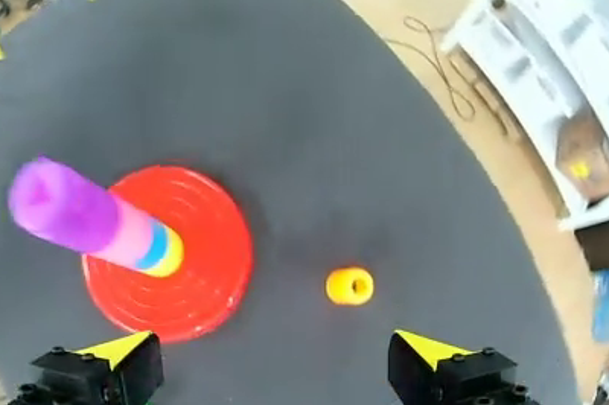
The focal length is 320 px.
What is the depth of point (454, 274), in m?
0.32
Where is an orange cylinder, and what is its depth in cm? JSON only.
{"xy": [350, 285], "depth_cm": 26.3}
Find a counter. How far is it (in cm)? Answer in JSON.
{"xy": [277, 69], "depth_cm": 35.2}
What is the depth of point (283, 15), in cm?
37.0
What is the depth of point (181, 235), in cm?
28.2
